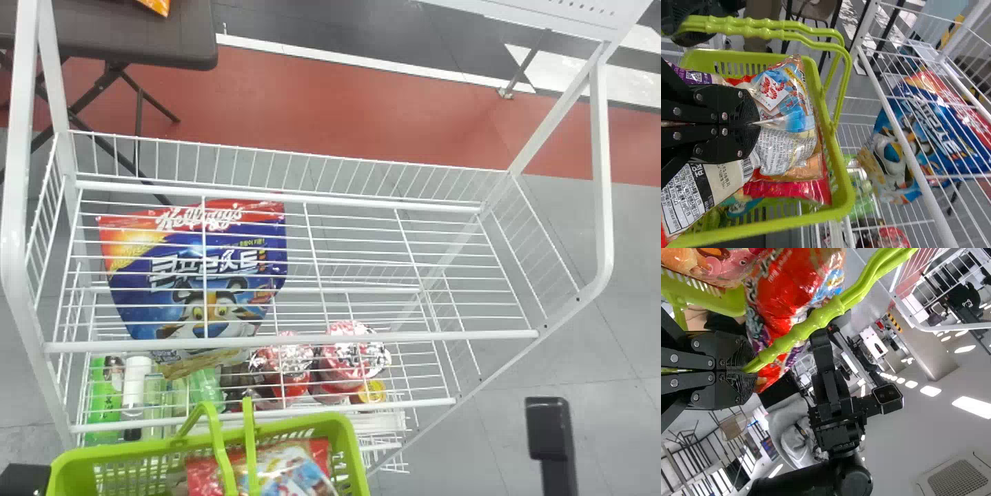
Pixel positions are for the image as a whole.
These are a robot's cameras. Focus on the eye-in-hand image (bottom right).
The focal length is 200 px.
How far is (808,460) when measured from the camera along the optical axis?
1.475 meters

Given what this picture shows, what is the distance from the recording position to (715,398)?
15.3cm

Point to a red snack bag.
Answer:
[785,294]
